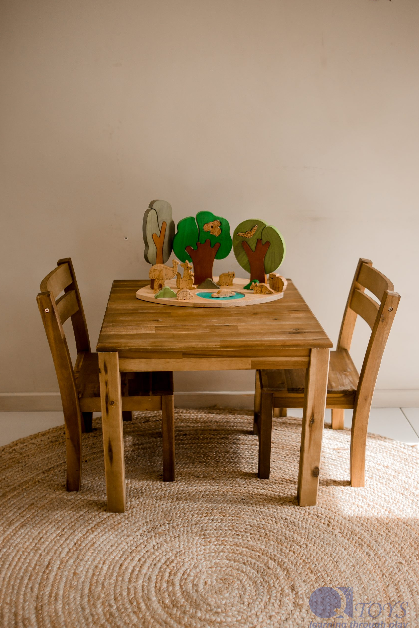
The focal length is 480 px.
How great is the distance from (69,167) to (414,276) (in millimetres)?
1603

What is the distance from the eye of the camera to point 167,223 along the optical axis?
179cm

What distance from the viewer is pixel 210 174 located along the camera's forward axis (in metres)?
2.03

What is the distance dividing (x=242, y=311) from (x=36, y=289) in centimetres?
105

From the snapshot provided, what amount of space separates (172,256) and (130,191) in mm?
334

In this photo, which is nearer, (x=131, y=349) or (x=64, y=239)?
(x=131, y=349)

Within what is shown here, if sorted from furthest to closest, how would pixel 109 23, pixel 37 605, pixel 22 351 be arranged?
pixel 22 351
pixel 109 23
pixel 37 605

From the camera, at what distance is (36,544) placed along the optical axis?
4.82ft

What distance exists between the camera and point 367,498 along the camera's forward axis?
1688 millimetres

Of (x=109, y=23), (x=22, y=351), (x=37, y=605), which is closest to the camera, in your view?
(x=37, y=605)

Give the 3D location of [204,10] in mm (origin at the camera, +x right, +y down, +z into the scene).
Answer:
(-19, -1190, 1863)

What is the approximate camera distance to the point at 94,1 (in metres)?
1.84

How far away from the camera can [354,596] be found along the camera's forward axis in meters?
1.30

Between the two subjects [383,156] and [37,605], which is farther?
[383,156]

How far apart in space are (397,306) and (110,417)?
0.94 metres

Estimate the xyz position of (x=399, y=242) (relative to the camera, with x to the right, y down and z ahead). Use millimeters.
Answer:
(852, -319, 2137)

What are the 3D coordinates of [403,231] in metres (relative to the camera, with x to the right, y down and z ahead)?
(0.87, -0.37, 2.12)

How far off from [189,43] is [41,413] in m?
1.76

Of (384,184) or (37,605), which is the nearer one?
(37,605)

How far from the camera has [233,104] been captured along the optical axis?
1.95m

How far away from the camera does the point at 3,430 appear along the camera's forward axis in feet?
7.01

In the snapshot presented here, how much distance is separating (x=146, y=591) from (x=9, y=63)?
195cm

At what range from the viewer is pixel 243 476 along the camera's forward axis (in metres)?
1.81
